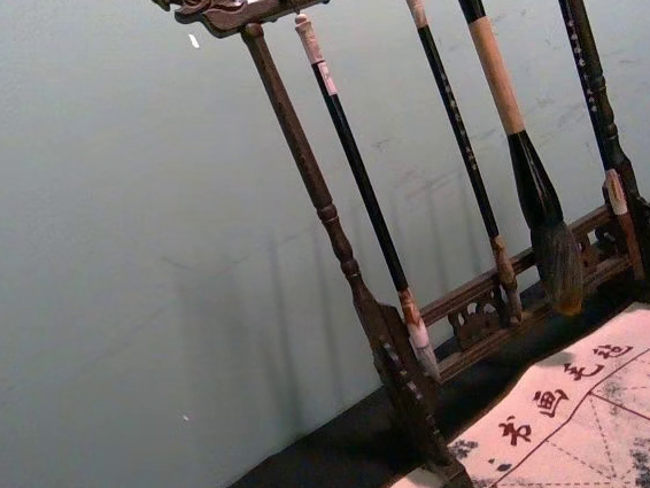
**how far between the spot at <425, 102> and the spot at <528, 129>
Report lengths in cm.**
11.6

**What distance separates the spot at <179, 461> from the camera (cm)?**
37.4

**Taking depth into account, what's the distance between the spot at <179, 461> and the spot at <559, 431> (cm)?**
29.2

